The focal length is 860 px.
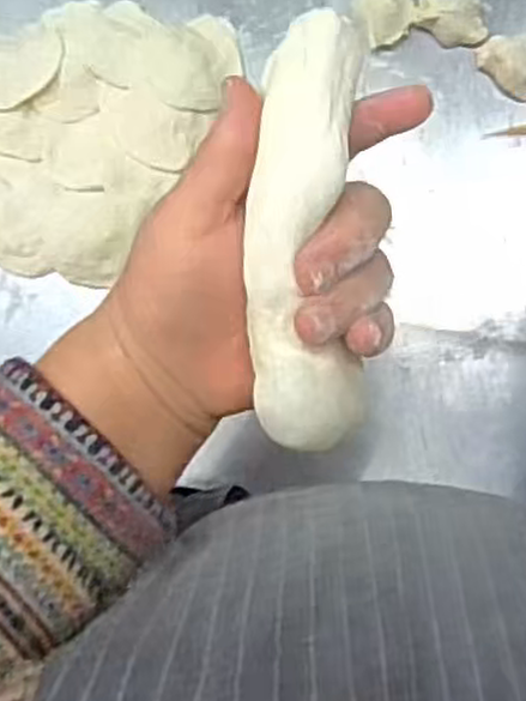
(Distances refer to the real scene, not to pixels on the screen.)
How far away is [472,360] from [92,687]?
325 millimetres

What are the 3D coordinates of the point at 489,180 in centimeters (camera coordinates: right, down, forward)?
(14.1, -10.5, 51.9)

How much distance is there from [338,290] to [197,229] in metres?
0.053

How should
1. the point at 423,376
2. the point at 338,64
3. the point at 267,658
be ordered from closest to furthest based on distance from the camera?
1. the point at 267,658
2. the point at 338,64
3. the point at 423,376

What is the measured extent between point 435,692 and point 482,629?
25 millimetres

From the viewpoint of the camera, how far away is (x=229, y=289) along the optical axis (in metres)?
0.305

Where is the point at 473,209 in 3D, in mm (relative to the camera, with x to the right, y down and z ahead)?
(131, -87, 523)

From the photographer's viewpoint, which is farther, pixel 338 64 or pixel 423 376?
pixel 423 376

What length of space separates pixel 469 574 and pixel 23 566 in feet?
0.454

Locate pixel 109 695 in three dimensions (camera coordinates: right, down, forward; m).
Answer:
(-0.035, 0.082, 0.242)

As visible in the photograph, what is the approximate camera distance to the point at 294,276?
28.9 cm

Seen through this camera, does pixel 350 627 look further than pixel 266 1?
No

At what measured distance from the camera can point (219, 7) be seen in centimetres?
53.9

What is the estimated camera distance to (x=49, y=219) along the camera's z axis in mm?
542

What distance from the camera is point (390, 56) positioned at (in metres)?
0.526

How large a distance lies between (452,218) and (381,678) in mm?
336

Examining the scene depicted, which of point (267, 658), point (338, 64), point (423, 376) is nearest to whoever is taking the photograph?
point (267, 658)

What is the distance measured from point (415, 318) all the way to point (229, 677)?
311mm

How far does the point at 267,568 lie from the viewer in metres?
0.294

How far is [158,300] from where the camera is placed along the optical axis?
0.305 m

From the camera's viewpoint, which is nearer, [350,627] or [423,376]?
[350,627]

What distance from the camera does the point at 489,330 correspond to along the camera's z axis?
517 millimetres

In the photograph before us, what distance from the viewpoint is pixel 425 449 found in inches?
20.14
